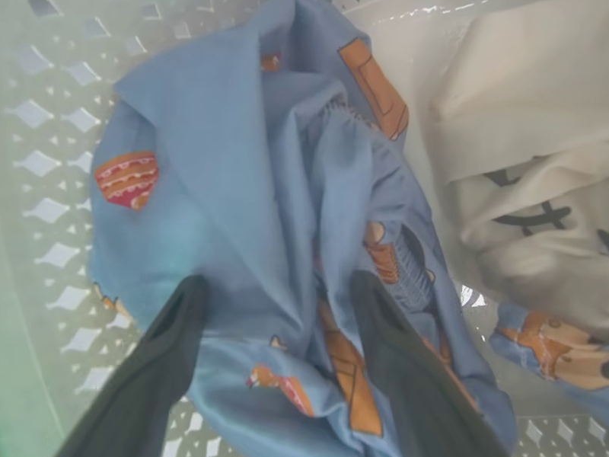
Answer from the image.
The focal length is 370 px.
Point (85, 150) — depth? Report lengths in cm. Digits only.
12.8
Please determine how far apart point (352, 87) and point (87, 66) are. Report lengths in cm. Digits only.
8.9
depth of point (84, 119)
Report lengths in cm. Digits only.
12.5
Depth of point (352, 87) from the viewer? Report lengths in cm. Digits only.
12.2
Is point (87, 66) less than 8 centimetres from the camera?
No
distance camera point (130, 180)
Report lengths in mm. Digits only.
110
